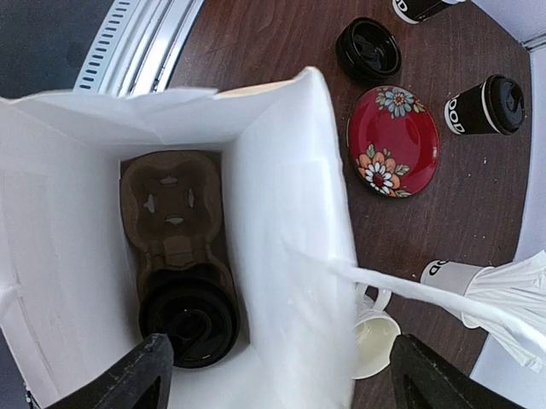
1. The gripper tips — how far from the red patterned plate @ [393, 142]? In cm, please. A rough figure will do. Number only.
36
